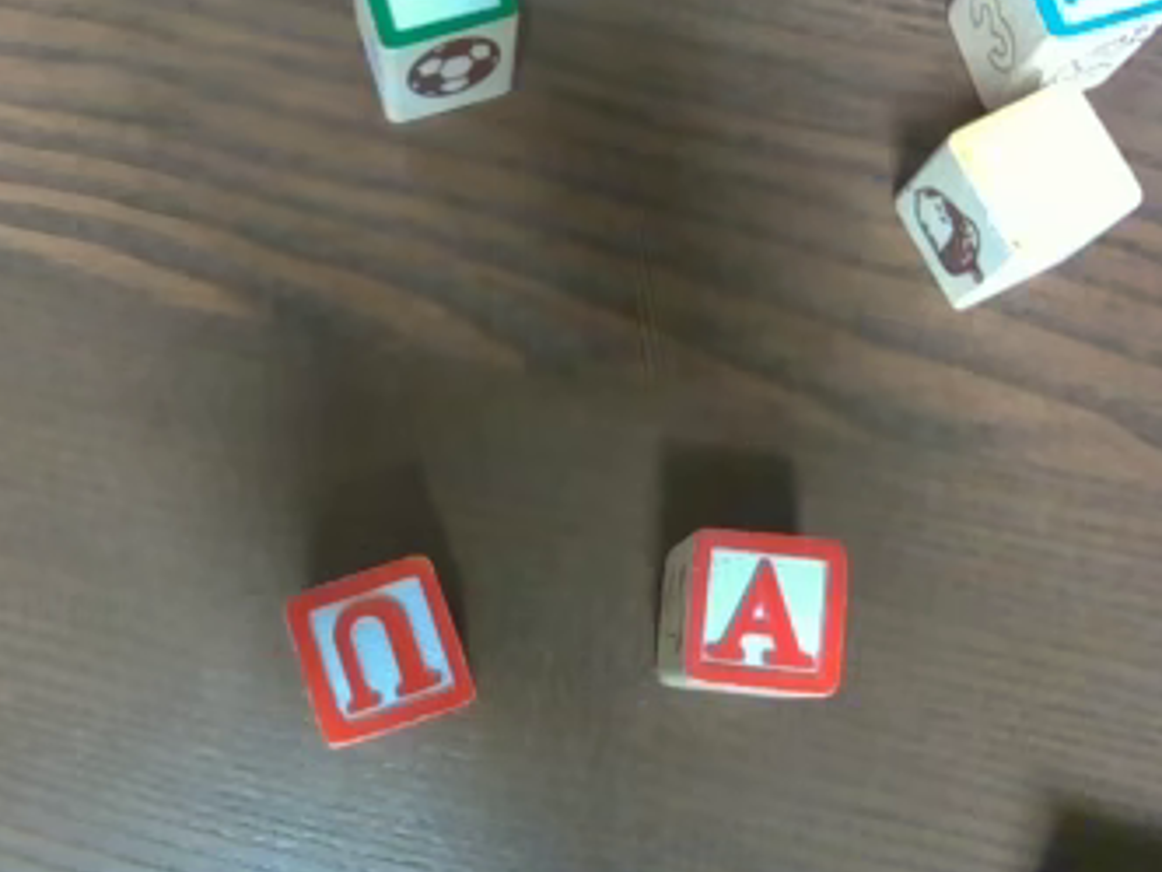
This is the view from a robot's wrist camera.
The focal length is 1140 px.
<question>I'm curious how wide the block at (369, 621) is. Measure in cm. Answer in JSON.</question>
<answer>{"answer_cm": 3}</answer>
